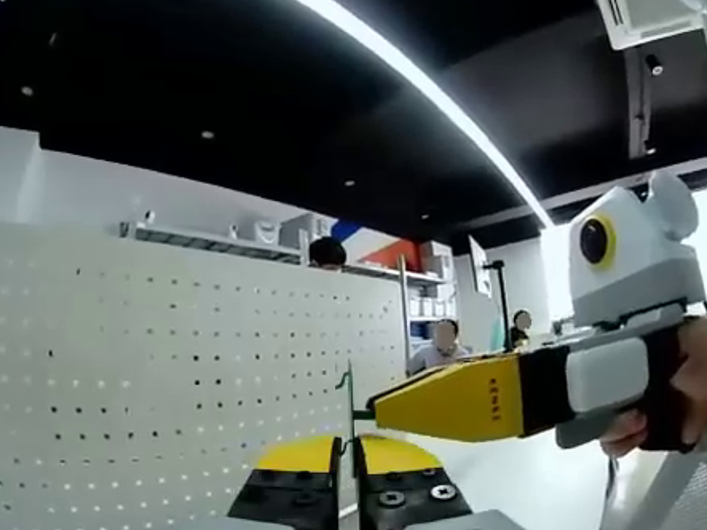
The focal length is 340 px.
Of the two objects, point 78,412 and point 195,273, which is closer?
point 78,412

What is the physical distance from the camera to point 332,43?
6.410 ft

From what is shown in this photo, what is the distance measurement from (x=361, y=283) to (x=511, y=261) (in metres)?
5.791

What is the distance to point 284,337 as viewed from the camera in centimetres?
39.8

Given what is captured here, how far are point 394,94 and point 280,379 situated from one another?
2660 millimetres

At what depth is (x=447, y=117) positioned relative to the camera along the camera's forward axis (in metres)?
2.399

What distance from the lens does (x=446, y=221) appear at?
501.5 cm

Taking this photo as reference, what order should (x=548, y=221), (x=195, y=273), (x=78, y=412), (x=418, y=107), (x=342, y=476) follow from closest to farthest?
(x=78, y=412) < (x=195, y=273) < (x=342, y=476) < (x=418, y=107) < (x=548, y=221)

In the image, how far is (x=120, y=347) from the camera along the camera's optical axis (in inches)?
9.98

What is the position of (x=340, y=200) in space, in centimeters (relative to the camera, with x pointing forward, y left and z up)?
(395.1, 14.9, 76.4)

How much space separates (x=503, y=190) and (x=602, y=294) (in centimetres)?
472.8

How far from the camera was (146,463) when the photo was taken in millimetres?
239

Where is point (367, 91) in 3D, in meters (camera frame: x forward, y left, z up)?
(2.449, -0.123, 1.382)

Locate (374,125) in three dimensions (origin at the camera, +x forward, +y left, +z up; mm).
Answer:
(2838, -191, 1247)

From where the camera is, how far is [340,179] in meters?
3.555

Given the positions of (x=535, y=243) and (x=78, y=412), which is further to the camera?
(x=535, y=243)

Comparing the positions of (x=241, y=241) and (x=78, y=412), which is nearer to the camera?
(x=78, y=412)

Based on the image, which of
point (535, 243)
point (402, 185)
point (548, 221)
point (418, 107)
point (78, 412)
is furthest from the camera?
point (535, 243)

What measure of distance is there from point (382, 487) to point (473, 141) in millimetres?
3076

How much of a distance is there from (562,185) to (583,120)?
5.123 feet

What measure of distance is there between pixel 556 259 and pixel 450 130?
3.607 m

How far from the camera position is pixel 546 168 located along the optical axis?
12.266 feet

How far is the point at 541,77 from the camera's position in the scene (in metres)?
2.285
